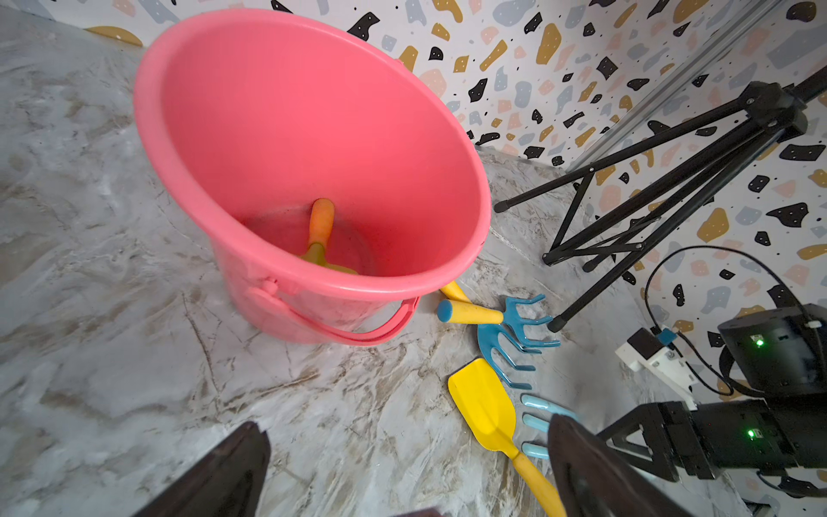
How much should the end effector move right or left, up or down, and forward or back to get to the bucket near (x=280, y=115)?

left: 107 mm; up: 86 mm; forward: 208 mm

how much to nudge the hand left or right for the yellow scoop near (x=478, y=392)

right: 83 mm

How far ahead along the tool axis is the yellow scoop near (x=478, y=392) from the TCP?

185 mm

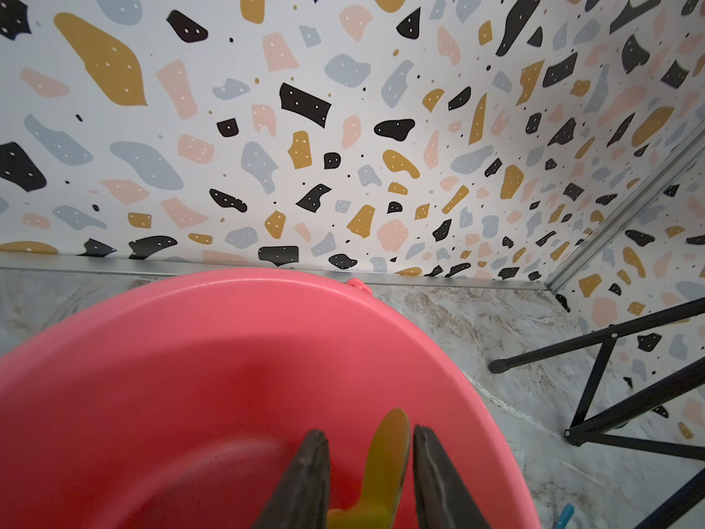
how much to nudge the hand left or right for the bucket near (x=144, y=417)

left: 112 mm

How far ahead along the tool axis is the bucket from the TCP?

38 mm

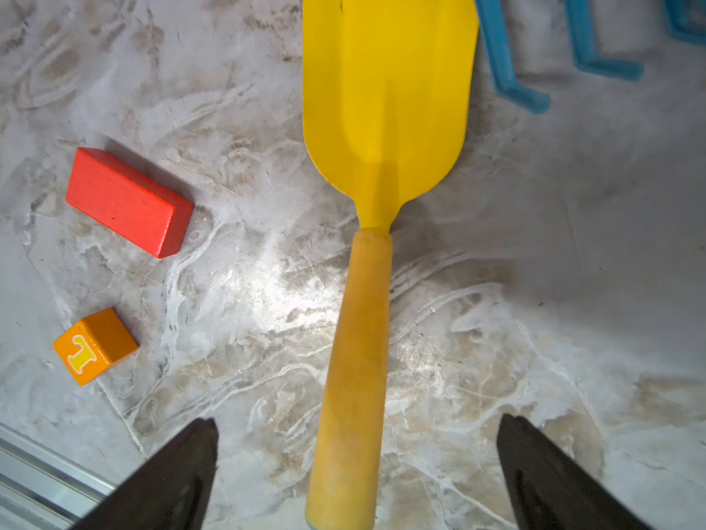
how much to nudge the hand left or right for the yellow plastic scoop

right: 11 mm

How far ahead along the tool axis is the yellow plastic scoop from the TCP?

97 mm

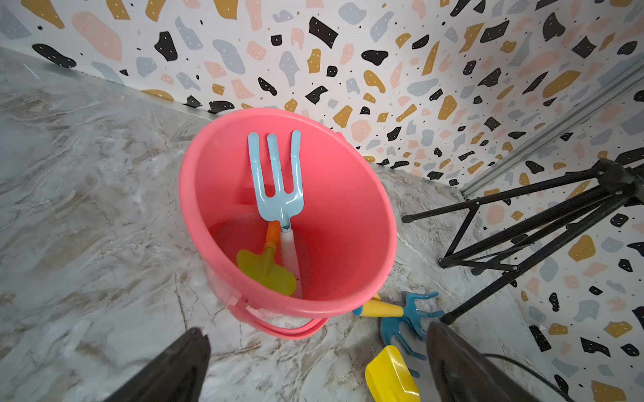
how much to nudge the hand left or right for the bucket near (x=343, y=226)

right: 34 mm

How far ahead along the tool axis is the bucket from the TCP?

204 mm

